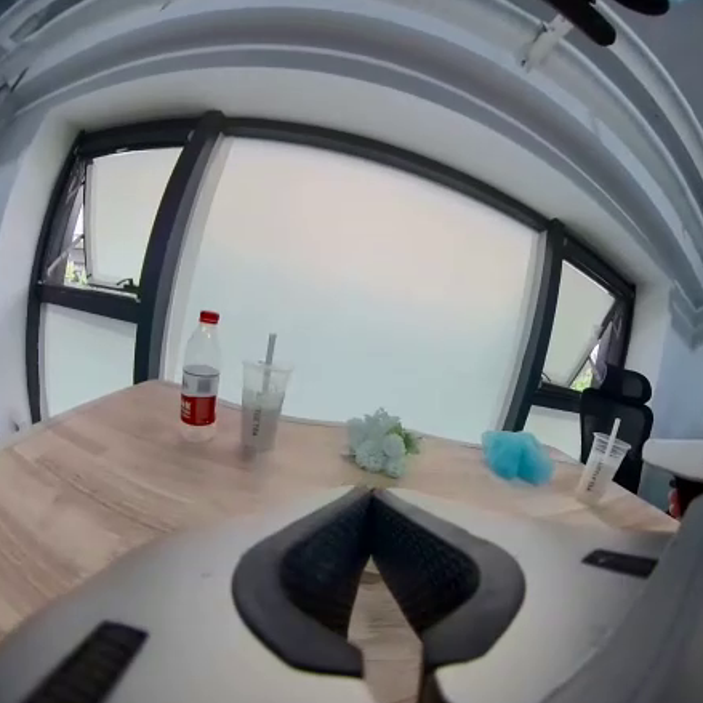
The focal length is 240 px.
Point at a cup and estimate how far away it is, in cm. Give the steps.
Location: (265, 383)
Endpoints: (241, 405), (280, 407)
Span in pixels = √((280 − 241)² + (407 − 405)²) = 39 px
True span ≈ 6.3 cm
Depth = focal length × true span ÷ span in pixels = 240 × 6.3 ÷ 39 = 38.8 cm
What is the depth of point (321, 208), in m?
0.836
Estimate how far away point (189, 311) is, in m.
0.807
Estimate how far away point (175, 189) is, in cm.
64.0
